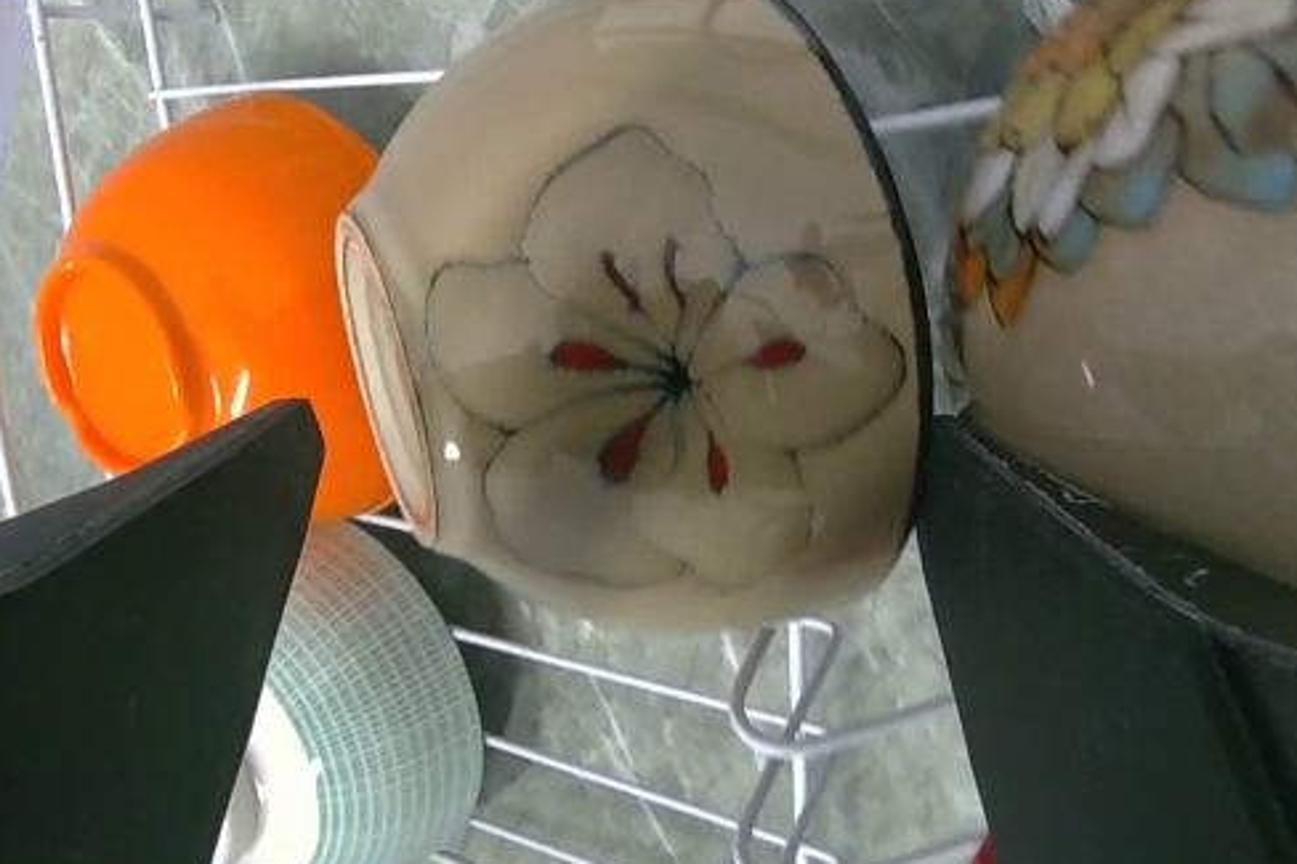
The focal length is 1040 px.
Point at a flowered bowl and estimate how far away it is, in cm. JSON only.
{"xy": [631, 277], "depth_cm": 12.7}
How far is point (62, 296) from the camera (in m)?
0.246
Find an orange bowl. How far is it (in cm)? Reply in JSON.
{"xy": [187, 301], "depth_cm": 22.8}
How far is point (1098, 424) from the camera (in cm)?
11.2
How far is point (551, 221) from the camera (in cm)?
13.0
